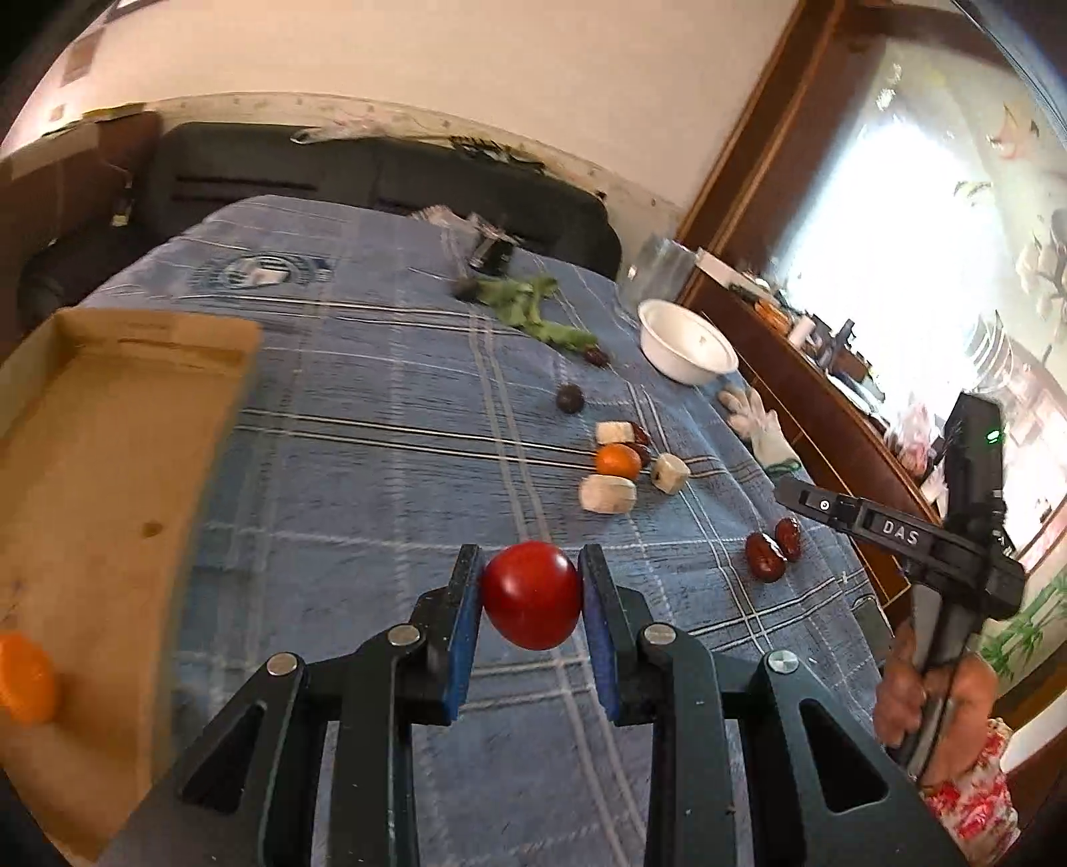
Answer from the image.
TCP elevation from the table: 7.6 cm
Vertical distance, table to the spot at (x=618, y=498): 1.9 cm
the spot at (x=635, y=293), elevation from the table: 4.0 cm
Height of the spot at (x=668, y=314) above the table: 5.1 cm
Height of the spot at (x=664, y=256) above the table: 11.7 cm
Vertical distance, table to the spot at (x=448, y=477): 0.0 cm
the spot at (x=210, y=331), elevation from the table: 2.7 cm
